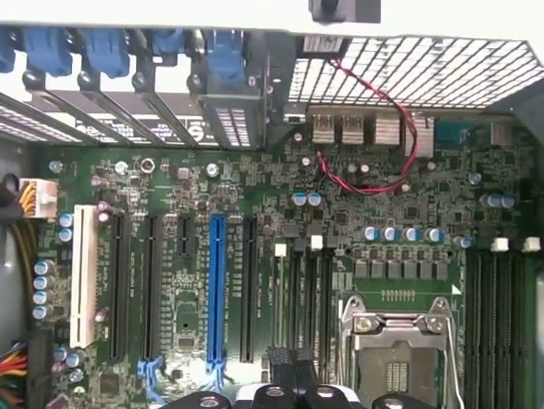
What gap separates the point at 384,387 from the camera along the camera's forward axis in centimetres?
24.6

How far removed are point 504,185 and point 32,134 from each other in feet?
0.96

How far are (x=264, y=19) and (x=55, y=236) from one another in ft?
0.69

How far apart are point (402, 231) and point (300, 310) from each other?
0.08 meters

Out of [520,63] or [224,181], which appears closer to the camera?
[520,63]

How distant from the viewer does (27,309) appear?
0.803 ft

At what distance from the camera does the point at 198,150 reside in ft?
0.83

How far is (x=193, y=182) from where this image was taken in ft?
0.83

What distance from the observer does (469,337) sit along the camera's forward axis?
0.25 meters

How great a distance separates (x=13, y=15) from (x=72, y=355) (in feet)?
0.67

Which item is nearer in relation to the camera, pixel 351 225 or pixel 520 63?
pixel 520 63

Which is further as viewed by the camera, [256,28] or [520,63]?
[520,63]

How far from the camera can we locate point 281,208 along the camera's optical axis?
0.25 metres

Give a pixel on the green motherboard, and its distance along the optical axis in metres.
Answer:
[251, 268], 0.245 metres

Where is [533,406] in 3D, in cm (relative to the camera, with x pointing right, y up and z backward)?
(16.9, -13.1, -24.9)

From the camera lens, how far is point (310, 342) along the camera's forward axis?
0.25 m

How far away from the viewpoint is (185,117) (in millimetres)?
182

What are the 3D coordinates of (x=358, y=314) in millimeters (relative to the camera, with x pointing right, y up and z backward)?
(54, -69, -248)
